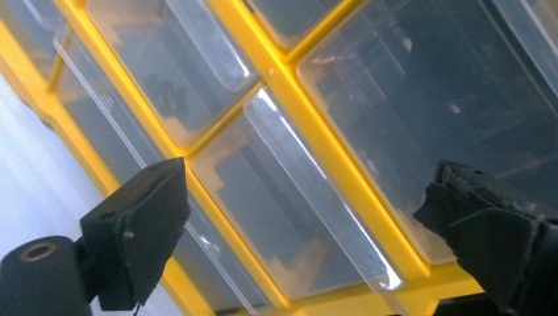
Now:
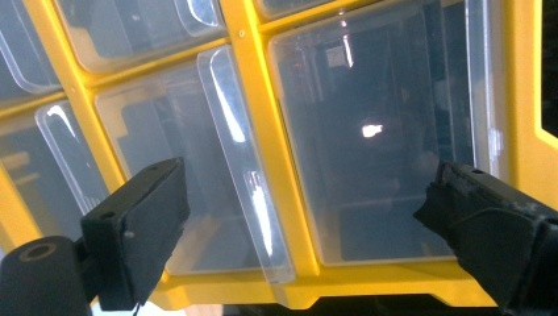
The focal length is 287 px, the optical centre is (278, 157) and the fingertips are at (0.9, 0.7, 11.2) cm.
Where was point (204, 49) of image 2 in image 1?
[249, 96]
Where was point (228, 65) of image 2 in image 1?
[268, 102]
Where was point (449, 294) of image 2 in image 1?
out of view
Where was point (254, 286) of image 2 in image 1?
[367, 299]
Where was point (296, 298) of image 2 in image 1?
[413, 305]
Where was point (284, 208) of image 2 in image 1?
[367, 215]
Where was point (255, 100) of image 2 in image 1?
[303, 123]
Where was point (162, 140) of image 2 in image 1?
[257, 181]
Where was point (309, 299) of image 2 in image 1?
[428, 304]
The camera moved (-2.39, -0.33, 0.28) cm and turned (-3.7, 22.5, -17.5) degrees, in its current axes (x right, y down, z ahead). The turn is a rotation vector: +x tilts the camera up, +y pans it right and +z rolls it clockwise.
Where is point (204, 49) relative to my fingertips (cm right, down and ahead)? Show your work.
In image 1: (249, 96)
Lens distortion: small
Corrected for the turn = (249, 96) rotated by (3.7, -22.5, 17.5) degrees = (151, 43)
Disparity in x = 151 - 204 = -53 px
Pixels from centre = 151 - 278 = -127 px
Depth = (focal length × move right - pixels from centre × move ahead) / disparity = (287 × (-2.39) - (-127) × 0.28) / (-53) = (-685.93 - (-35.56)) / (-53) = -650.37 / (-53) = 12.3 cm
Right of the camera = (x - centre x) × depth / focal length = (204 - 278) × 12.3 / 287 = -3.2 cm
Down from the camera = (y - centre y) × depth / focal length = (49 - 157) × 12.3 / 287 = -4.6 cm
Offset = (right, down, depth) - fingertips = (-3.2, -4.6, 12.3) - (0.9, 0.7, 11.2) = (-4.1, -5.3, 1.1) cm
Between the fingers? no
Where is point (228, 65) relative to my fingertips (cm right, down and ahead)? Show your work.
In image 1: (268, 102)
Lens distortion: small
Corrected for the turn = (268, 102) rotated by (3.7, -22.5, 17.5) degrees = (171, 58)
Disparity in x = 171 - 228 = -57 px
Pixels from centre = 171 - 278 = -107 px
Depth = (focal length × move right - pixels from centre × move ahead) / disparity = (287 × (-2.39) - (-107) × 0.28) / (-57) = (-685.93 - (-29.96)) / (-57) = -655.97 / (-57) = 11.5 cm
Right of the camera = (x - centre x) × depth / focal length = (228 - 278) × 11.5 / 287 = -2.0 cm
Down from the camera = (y - centre y) × depth / focal length = (65 - 157) × 11.5 / 287 = -3.7 cm
Offset = (right, down, depth) - fingertips = (-2.0, -3.7, 11.5) - (0.9, 0.7, 11.2) = (-2.9, -4.4, 0.3) cm
Between the fingers? no
